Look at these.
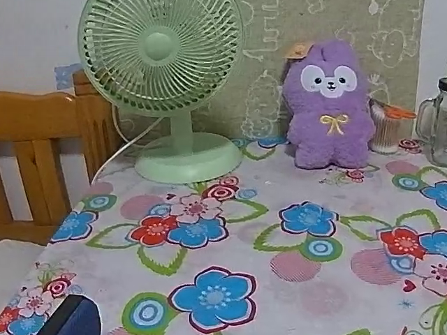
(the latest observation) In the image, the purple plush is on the right.
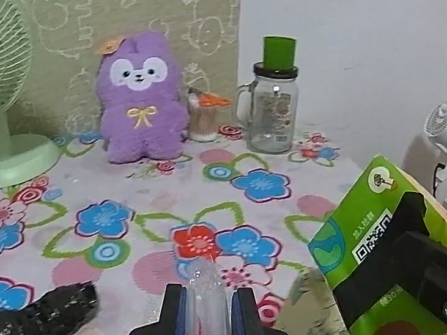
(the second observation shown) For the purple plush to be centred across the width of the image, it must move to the right.
